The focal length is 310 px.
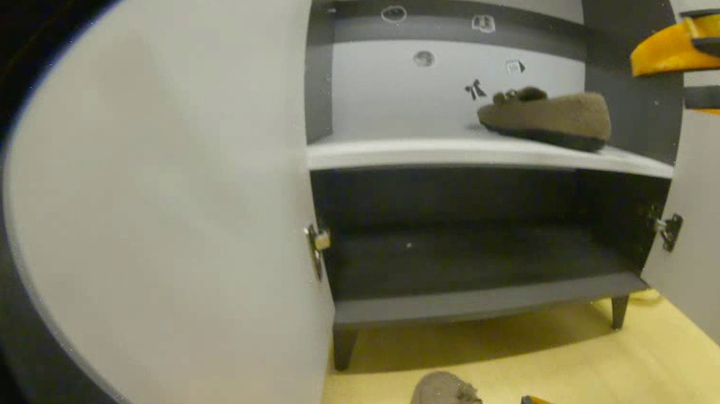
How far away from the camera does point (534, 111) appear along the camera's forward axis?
1.007ft

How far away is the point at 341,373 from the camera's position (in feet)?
1.24

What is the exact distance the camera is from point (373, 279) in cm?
41.5

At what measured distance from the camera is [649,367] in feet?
0.80

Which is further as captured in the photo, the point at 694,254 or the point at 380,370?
the point at 380,370

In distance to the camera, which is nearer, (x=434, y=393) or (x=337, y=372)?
(x=434, y=393)

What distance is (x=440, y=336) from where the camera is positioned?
1.407 ft

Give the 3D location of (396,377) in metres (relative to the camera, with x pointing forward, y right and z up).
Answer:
(0.360, 0.039, -0.277)

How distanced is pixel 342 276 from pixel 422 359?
0.606 ft

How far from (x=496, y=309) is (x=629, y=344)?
30.2cm

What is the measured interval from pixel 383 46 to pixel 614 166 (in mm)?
387

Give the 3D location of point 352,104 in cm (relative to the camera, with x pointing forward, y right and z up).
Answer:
(47.2, -1.9, 17.8)

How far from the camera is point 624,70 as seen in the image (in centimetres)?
32.3

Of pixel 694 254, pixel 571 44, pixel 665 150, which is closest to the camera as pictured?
pixel 694 254

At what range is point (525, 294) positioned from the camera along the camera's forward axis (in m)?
0.34

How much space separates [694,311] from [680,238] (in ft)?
0.39

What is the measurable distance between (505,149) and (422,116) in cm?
24.3

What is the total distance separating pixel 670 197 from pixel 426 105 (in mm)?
406

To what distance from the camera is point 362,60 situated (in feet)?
1.46

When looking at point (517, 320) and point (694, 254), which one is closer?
point (694, 254)

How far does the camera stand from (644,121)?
303 millimetres

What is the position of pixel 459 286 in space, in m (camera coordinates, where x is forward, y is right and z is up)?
(0.376, 0.131, -0.127)

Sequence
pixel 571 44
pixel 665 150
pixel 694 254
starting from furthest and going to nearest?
pixel 571 44 → pixel 665 150 → pixel 694 254
